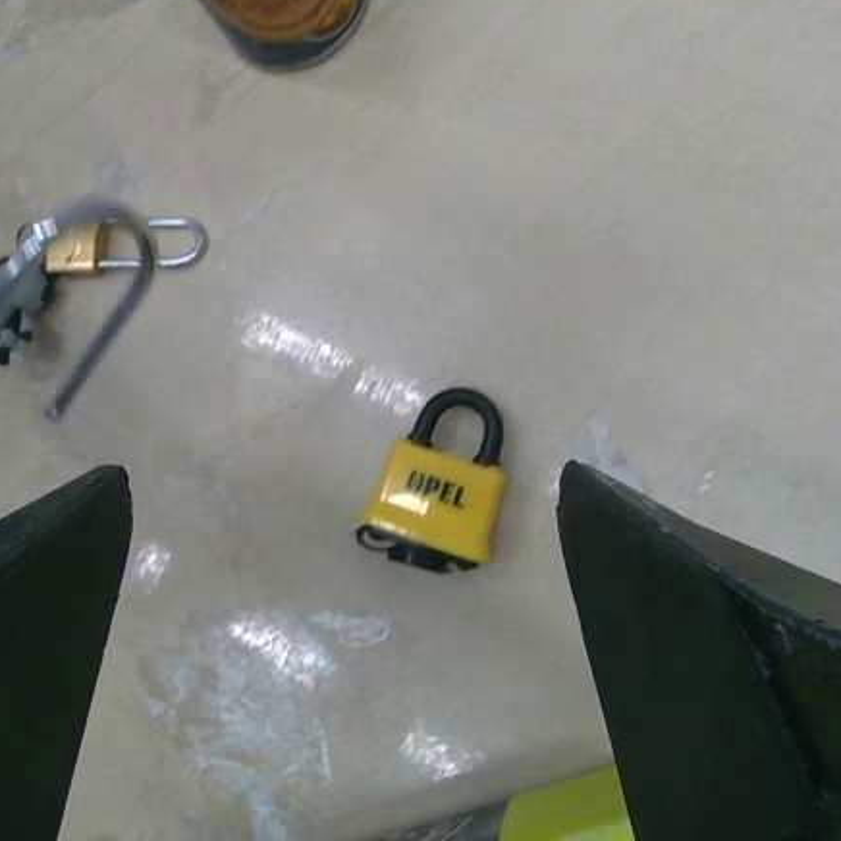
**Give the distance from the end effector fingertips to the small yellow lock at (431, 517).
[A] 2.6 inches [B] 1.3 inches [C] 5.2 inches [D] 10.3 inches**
C

